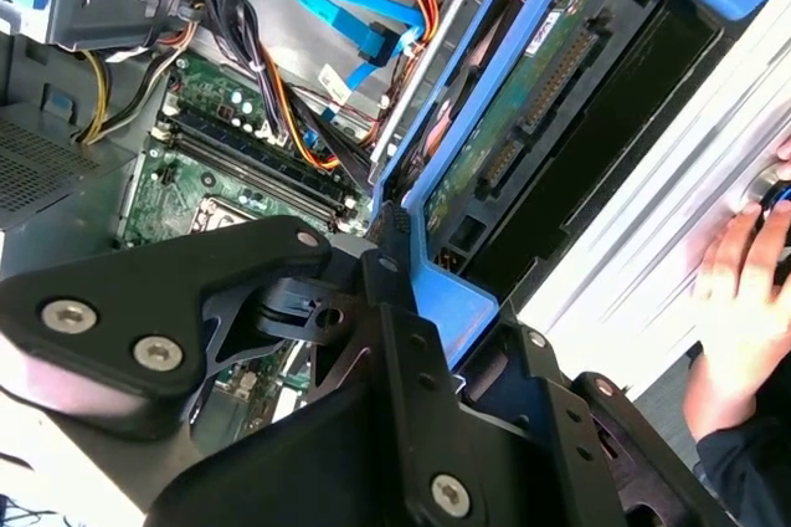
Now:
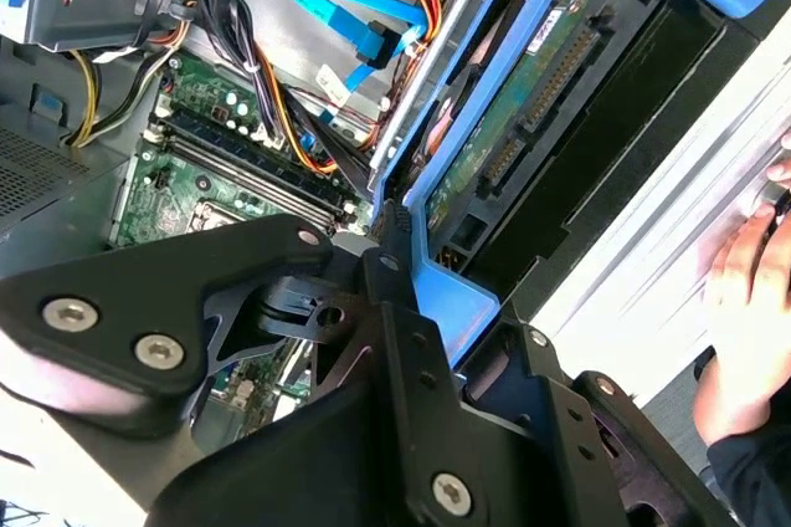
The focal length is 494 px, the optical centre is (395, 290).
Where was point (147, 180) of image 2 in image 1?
[154, 177]
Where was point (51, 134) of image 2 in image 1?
[62, 132]
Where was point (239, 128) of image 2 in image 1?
[243, 126]
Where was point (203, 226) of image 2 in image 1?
[207, 222]
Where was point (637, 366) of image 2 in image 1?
[630, 358]
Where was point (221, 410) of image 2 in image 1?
[225, 401]
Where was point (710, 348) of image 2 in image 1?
[698, 343]
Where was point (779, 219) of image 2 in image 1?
[765, 214]
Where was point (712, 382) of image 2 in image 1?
[700, 377]
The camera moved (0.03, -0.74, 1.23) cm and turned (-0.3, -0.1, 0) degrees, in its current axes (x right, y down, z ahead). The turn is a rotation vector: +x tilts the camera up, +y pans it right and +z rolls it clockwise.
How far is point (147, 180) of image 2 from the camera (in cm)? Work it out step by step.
Same point in image 1: (154, 177)
Lens distortion: small
With the camera's turn undone = (154, 177) rotated by (0.3, 0.1, 0) degrees = (155, 174)
Shift in x = 155 - 147 = 8 px, too small to triangulate
Depth by eye: about 36.6 cm
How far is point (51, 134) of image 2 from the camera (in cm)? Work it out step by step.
Same point in image 1: (62, 132)
Lens distortion: small
With the camera's turn undone = (62, 132) rotated by (0.3, 0.1, 0) degrees = (63, 129)
Shift in x = 63 - 51 = 12 px
Pixels from centre = 63 - 395 = -332 px
Depth = (focal length * move right - pixels from centre * move ahead) / shift = (494 * 0.03 - (-332) * 1.23) / 12 = (14.82 - (-408.36)) / 12 = 423.18 / 12 = 35.3 cm
